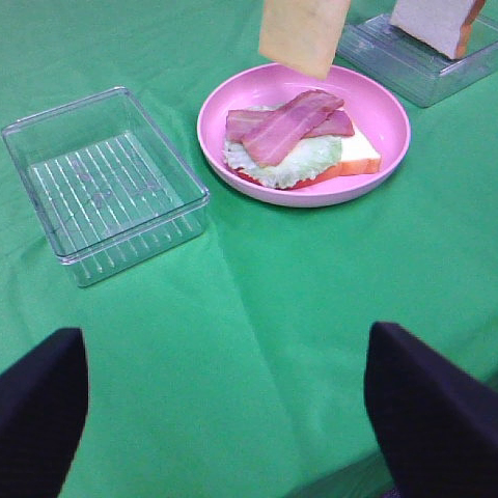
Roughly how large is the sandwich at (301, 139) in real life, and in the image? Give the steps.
Actual size ≈ 14.0 cm
Opposite edges: (224, 155), (358, 128)
Size in pixels = sqrt((358 - 224)^2 + (155 - 128)^2) = 137 px
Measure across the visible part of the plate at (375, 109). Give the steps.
Actual size ≈ 20.6 cm
Opposite edges: (197, 132), (409, 139)
Size in pixels = sqrt((409 - 197)^2 + (139 - 132)^2) = 212 px
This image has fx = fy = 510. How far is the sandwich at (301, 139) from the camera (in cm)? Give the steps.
Depth = focal length * actual size / size in pixels = 510 * 14.0 / 137 = 52.1 cm
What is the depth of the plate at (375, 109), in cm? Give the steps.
Depth = focal length * actual size / size in pixels = 510 * 20.6 / 212 = 49.6 cm
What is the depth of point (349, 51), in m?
0.62
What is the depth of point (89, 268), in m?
0.42
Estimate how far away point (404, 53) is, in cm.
64.1
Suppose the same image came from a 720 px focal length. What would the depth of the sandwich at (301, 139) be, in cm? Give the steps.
Depth = focal length * actual size / size in pixels = 720 * 14.0 / 137 = 73.6 cm
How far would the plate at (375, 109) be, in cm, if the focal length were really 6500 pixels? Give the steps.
Depth = focal length * actual size / size in pixels = 6500 * 20.6 / 212 = 631.6 cm
